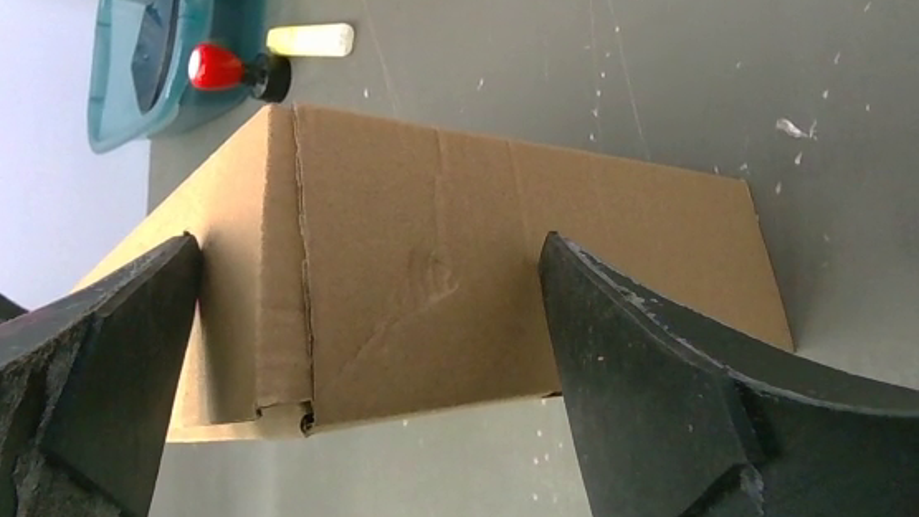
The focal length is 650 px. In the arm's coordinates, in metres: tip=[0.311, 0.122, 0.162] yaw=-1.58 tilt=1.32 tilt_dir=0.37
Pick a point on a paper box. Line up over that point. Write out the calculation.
Paper box: at (523, 258)
Going straight down, the gripper lands at: (373, 250)
Error right in the image ≈ 0.018 m
Error up in the image ≈ -0.002 m
Image right, in the arm's axes = (cos(yaw), sin(yaw)) = (cos(-1.58), sin(-1.58)) = (-0.009, -1.000)
Image up, in the arm's axes = (-sin(yaw), cos(yaw)) = (1.000, -0.009)
Move = error right · image right + error up · image up = 0.018 · (-0.009, -1.000) + (-0.002) · (1.000, -0.009) = (-0.002, -0.018) m
Goal = tip + move = (0.311, 0.122) + (-0.002, -0.018) = (0.309, 0.104) m
Length of the move = √((-0.002)² + (-0.018)²) = 0.018 m
Lined up before the move (within 0.02 m)? 0.018 < 0.02, so yes
